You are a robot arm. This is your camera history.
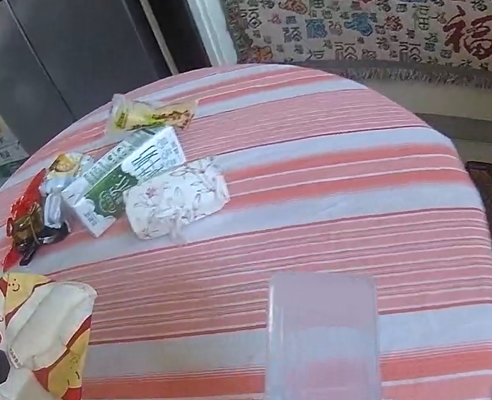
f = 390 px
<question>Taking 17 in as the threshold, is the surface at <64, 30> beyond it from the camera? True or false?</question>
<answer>True.</answer>
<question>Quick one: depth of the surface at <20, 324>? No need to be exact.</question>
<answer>Maybe 6 in.</answer>
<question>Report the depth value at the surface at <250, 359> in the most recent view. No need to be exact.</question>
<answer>9 in, roughly.</answer>
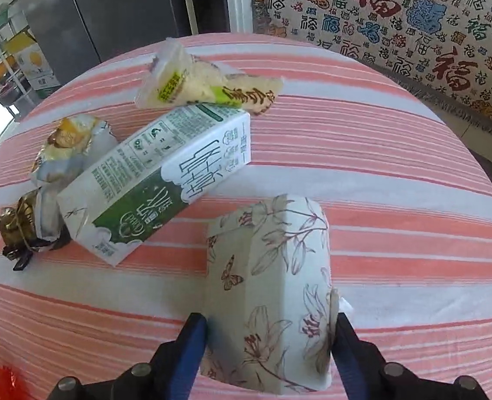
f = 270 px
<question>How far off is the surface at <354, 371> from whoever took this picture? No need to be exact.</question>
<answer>Looks like 3 in.</answer>
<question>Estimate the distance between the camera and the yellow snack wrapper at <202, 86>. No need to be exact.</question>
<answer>It's roughly 5 in from the lens.</answer>
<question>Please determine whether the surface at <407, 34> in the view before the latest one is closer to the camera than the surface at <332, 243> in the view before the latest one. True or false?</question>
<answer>False.</answer>
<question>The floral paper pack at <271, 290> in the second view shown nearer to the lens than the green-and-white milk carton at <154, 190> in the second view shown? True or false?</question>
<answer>True.</answer>
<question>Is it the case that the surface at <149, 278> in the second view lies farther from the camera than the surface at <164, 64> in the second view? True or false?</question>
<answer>True.</answer>
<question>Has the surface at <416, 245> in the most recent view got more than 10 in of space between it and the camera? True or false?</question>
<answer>False.</answer>
